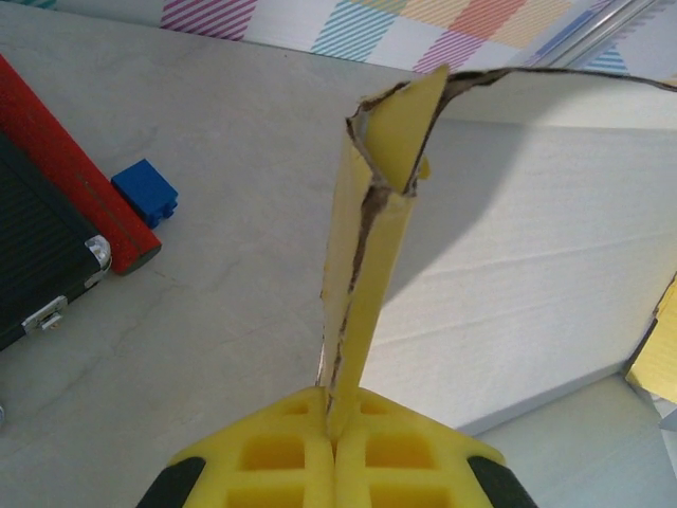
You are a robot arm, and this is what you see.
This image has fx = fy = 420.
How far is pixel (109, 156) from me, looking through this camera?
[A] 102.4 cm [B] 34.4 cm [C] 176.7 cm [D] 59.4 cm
[B] 34.4 cm
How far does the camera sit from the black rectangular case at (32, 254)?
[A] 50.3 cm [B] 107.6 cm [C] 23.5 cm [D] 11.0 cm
[C] 23.5 cm
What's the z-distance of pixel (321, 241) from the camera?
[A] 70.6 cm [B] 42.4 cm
[B] 42.4 cm
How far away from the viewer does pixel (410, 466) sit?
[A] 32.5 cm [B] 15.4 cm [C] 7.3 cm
[C] 7.3 cm
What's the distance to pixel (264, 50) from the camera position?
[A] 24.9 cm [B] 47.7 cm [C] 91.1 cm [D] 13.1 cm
[B] 47.7 cm
